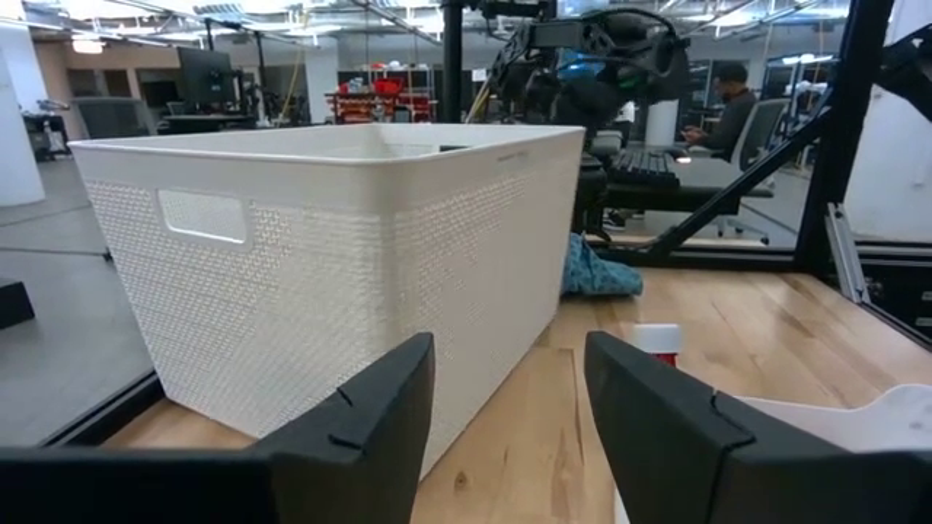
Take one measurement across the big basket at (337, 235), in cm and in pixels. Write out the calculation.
Physical size: about 39.7 cm
Edge pixels: (128, 299), (558, 299)
Size in pixels = 558 - 128 = 430 px
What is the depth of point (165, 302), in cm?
34.0
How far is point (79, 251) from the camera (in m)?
3.550
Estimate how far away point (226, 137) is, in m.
0.434
